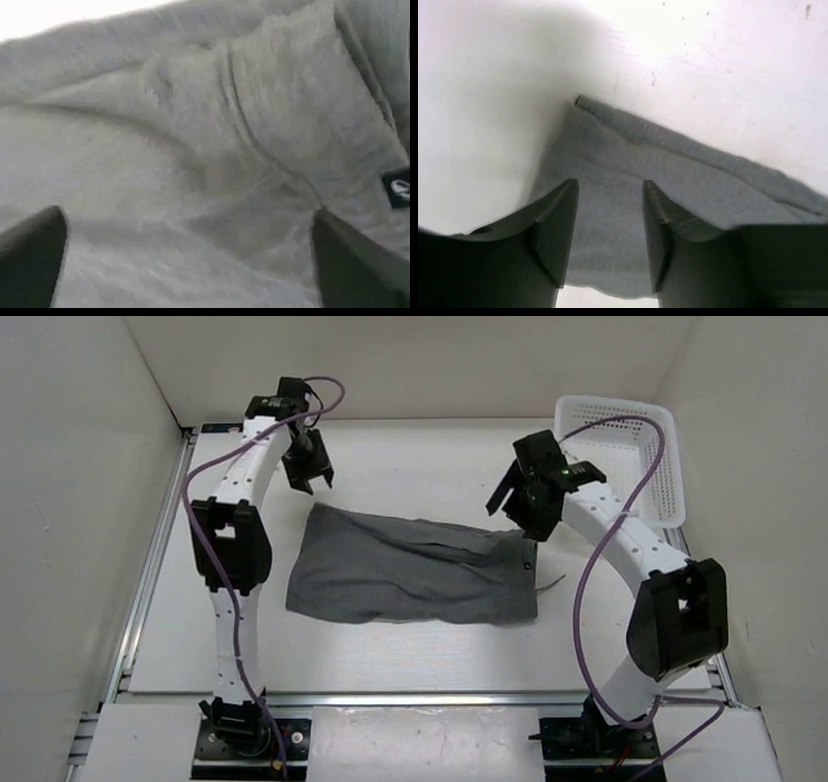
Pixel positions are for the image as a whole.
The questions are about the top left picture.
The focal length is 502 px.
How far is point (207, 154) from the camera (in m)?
0.265
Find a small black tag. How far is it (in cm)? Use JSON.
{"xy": [401, 189], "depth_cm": 20.9}
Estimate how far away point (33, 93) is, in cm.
29.7
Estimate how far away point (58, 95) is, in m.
0.291
